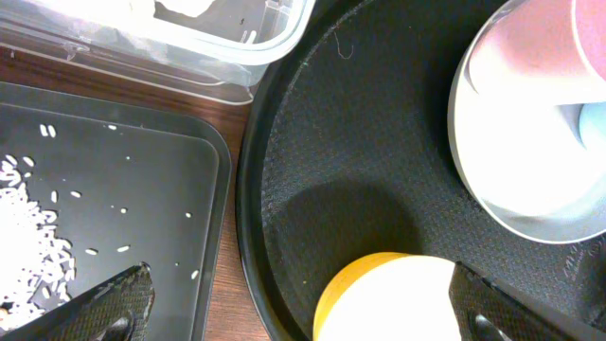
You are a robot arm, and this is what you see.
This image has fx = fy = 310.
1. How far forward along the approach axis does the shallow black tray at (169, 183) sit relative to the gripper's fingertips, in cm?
The shallow black tray at (169, 183) is 10cm ahead.
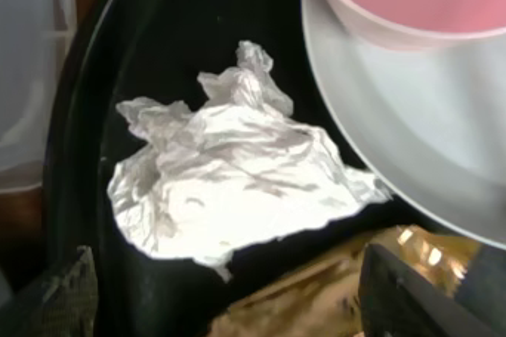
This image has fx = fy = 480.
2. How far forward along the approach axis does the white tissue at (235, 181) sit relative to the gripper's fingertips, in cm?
The white tissue at (235, 181) is 6cm ahead.
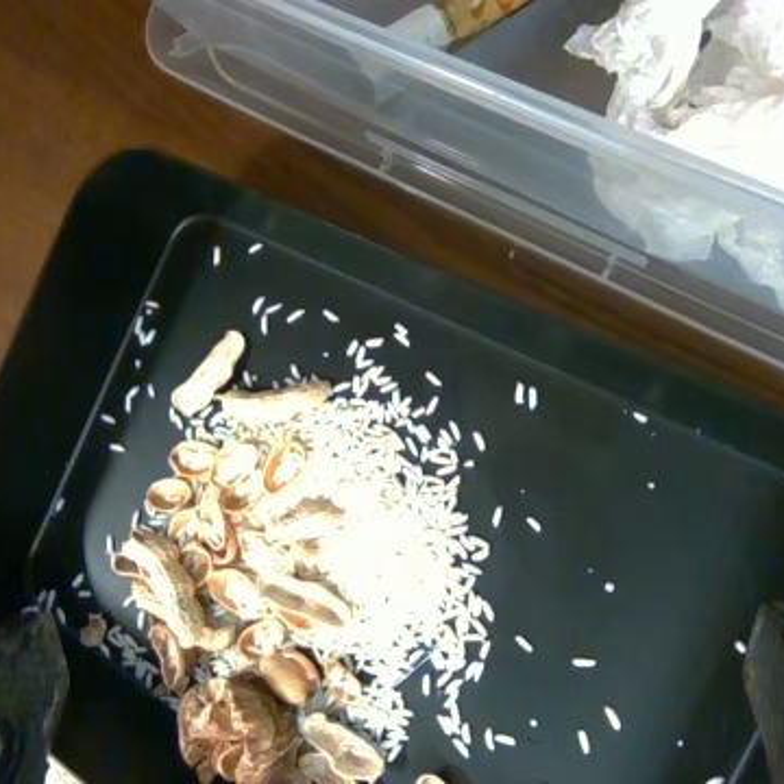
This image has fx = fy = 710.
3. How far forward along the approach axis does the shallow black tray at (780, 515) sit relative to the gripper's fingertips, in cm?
The shallow black tray at (780, 515) is 9cm ahead.
